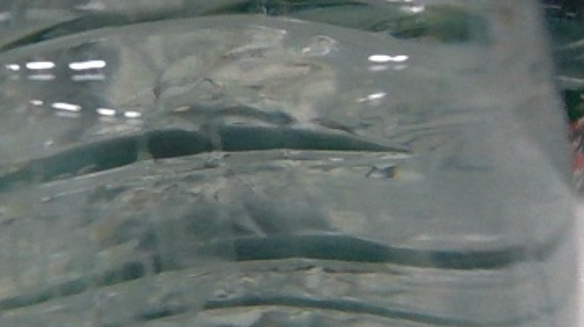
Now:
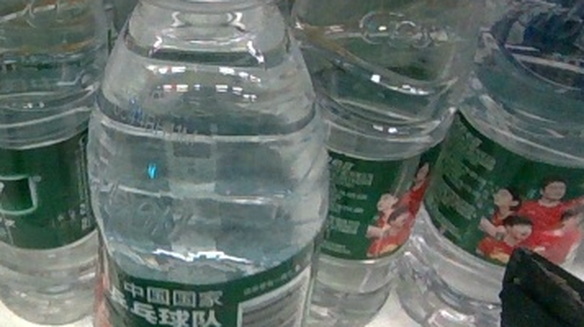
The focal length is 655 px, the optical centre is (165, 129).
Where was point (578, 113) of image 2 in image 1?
[560, 32]
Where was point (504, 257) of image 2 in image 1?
hidden
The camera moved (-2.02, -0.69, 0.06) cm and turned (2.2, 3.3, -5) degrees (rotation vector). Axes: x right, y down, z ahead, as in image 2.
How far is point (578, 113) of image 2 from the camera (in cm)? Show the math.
In image 1: (560, 32)
Lens distortion: small
Without the rotation = (560, 32) rotated by (-2.2, -3.3, 5) degrees = (514, 92)
Shift in x = 514 - 578 = -64 px
Pixels from centre = 514 - 165 = 349 px
Depth = (focal length * move right - pixels from centre * move ahead) / shift = (655 * (-2.02) - 349 * 0.06) / (-64) = (-1323.1 - 20.94) / (-64) = -1344.04 / (-64) = 21.0 cm
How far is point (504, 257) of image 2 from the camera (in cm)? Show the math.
In image 1: hidden, so can't triangulate
Depth by eye: about 25.3 cm
